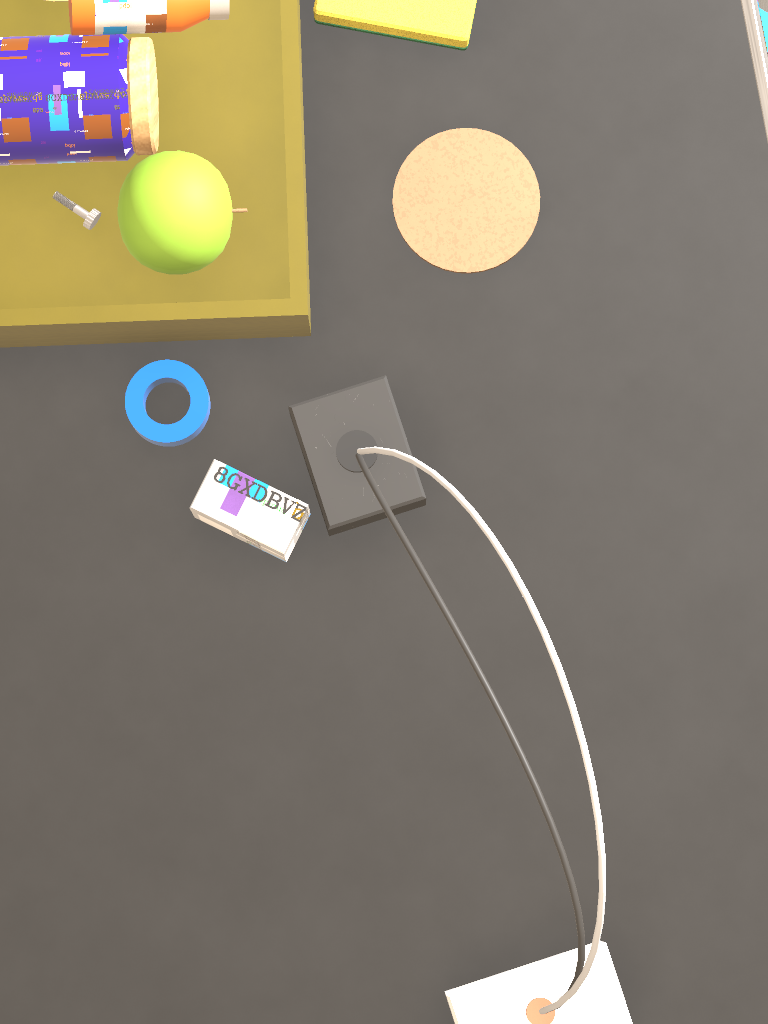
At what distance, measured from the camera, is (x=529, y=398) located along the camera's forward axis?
1965 millimetres

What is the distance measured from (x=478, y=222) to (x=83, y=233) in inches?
10.64

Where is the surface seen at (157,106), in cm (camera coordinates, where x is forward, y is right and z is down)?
(197.1, -15.4, -27.7)

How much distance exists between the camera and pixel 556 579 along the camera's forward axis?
1949 millimetres

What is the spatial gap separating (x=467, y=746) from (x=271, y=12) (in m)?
0.52

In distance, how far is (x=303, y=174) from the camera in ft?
6.29

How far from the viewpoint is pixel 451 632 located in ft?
6.38

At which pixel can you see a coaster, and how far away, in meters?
(466, 200), 1.978 meters

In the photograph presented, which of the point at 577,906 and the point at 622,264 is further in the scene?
the point at 622,264

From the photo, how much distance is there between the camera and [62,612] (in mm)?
1947

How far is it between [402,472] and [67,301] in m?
0.26

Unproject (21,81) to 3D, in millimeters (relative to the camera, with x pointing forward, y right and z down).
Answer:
(1903, -239, -283)

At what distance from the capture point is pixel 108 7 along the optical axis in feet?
6.24

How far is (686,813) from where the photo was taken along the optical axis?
6.328 feet

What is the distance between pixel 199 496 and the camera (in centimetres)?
190.4

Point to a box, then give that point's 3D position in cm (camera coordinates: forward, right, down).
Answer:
[250,510], at (190.2, -8.8, -0.1)

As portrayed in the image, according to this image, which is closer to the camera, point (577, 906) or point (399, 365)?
point (577, 906)

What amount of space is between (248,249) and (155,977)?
495 mm

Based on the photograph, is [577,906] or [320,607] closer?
[577,906]
